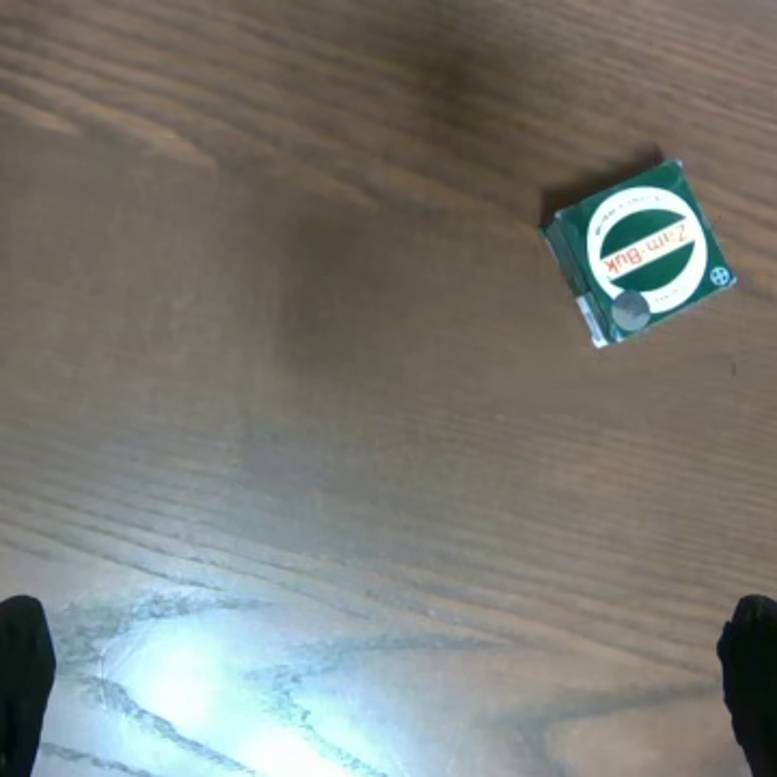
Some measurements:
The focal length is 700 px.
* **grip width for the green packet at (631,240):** 65 millimetres
